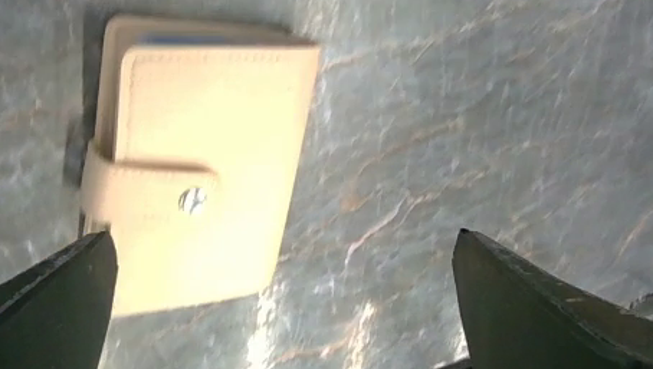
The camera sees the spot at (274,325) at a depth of 30 cm.
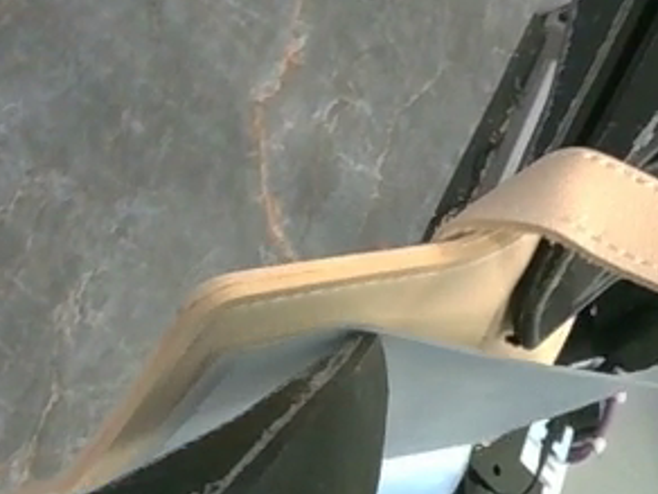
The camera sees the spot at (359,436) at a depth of 13 cm.
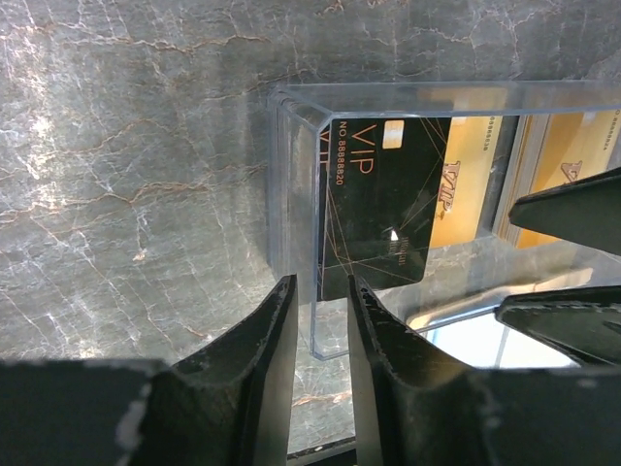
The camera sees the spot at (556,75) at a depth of 22 cm.
